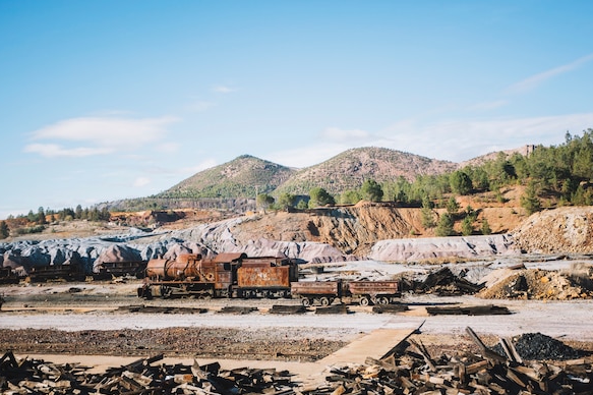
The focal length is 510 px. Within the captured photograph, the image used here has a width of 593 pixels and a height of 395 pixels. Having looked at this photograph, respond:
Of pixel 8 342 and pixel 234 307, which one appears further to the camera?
pixel 234 307

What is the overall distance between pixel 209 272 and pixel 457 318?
19.5 meters

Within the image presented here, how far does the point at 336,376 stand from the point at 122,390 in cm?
661

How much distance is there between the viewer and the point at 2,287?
173ft

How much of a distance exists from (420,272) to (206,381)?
39.1 meters

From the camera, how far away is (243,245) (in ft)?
245

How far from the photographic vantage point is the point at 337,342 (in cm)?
2306

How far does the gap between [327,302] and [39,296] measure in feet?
90.8

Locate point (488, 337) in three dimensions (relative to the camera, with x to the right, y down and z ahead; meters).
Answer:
(8.53, 6.21, 22.66)

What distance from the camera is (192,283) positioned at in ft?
130

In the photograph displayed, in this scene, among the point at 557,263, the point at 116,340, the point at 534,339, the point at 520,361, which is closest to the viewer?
the point at 520,361

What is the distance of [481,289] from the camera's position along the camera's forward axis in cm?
3723

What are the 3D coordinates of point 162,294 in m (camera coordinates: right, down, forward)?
(-10.73, 7.77, 40.45)

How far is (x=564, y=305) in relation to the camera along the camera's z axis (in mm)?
30591

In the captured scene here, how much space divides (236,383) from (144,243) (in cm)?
6581

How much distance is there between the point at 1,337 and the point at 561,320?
2993 centimetres

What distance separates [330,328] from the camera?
26498 mm

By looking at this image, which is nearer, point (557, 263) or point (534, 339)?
point (534, 339)

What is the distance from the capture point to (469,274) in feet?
139

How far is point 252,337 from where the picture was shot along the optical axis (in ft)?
82.6

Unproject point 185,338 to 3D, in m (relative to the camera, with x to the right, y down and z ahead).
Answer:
(-5.56, 7.07, 25.40)

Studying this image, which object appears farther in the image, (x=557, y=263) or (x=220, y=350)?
(x=557, y=263)

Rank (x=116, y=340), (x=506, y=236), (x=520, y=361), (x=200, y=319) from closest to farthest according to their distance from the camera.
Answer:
(x=520, y=361) → (x=116, y=340) → (x=200, y=319) → (x=506, y=236)
